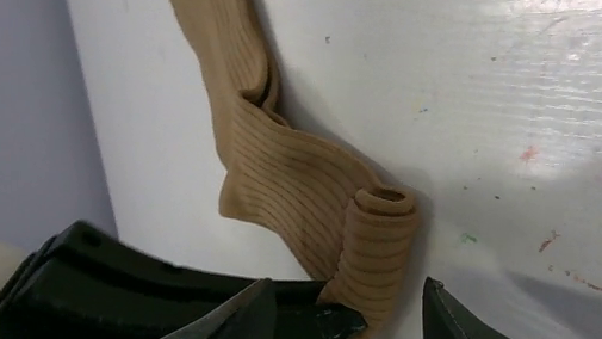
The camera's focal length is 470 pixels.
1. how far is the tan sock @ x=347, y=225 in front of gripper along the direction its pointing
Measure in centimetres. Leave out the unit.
3.9
